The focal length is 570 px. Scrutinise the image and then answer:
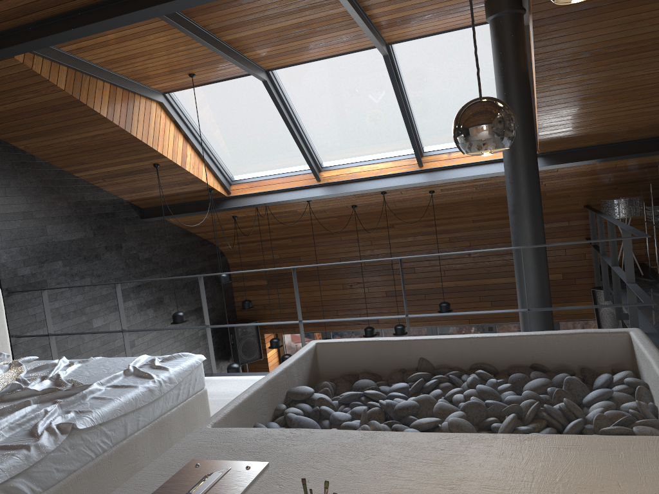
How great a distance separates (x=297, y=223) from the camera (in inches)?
346

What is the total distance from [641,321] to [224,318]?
6.72m

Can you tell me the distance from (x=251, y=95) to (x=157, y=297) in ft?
11.3

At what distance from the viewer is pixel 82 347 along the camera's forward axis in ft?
22.4

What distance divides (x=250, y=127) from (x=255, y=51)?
1.50 metres

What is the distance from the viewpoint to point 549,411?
236cm

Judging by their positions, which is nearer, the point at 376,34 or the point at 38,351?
the point at 376,34

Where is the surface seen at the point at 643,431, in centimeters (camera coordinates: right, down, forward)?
(114, 67, 207)

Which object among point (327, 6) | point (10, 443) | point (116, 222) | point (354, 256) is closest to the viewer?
point (10, 443)

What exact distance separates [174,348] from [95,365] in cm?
526

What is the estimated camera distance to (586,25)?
422cm

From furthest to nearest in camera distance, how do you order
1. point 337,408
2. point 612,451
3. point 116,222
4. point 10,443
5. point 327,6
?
point 116,222 > point 327,6 > point 337,408 > point 10,443 > point 612,451

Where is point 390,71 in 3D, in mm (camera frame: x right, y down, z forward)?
(612, -1740, 5681)

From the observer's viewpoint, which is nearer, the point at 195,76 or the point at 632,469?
the point at 632,469

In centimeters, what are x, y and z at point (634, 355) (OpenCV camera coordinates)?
(151, 54, 284)

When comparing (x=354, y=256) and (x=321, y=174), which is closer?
(x=321, y=174)

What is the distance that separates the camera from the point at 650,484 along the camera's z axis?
1.50 metres

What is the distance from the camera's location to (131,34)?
192 inches

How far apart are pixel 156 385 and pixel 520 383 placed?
184cm

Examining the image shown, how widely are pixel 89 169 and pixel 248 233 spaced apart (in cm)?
303

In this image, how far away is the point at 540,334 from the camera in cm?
304

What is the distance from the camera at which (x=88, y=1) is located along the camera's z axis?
3983mm

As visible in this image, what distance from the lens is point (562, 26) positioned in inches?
166
